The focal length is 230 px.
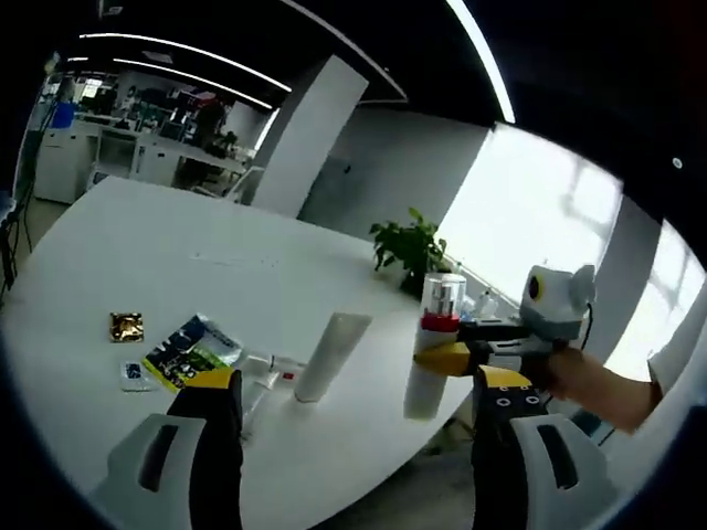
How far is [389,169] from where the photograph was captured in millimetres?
3027

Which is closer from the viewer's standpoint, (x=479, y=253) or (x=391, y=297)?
(x=391, y=297)

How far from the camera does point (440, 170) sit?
8.424 ft

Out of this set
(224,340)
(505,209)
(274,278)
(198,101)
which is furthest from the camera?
(198,101)

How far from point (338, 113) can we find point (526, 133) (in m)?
2.377

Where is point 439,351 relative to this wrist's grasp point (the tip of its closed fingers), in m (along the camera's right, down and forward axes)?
(0.072, 0.025, 0.060)

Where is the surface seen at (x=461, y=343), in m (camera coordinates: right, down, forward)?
(0.093, 0.072, 0.189)

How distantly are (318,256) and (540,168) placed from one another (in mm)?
2506

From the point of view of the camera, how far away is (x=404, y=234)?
1.043m

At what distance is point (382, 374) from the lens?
18.18 inches

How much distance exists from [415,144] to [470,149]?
77.4 cm

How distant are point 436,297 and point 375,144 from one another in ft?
11.734

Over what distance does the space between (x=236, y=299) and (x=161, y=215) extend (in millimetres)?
445

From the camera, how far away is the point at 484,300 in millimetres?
1360

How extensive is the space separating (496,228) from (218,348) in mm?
2533

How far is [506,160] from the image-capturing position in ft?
6.739

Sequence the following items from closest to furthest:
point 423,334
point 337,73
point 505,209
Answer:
point 423,334
point 505,209
point 337,73

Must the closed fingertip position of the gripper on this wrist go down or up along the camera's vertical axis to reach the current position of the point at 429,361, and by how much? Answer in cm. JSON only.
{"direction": "down", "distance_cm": 3.4}

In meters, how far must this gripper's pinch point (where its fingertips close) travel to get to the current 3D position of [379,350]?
0.453

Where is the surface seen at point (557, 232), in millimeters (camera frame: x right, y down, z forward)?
(1981, -319, 1686)

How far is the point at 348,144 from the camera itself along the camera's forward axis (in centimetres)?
359.4

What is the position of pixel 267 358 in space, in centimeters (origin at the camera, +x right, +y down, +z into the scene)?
(-14.1, 14.6, 32.5)

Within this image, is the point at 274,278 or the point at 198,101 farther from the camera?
the point at 198,101

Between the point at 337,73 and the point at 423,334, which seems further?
the point at 337,73

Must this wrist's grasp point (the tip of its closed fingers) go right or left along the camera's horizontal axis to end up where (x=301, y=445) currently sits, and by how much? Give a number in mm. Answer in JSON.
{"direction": "left", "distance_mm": 74}

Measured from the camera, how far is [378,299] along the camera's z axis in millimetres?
836

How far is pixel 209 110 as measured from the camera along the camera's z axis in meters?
2.730
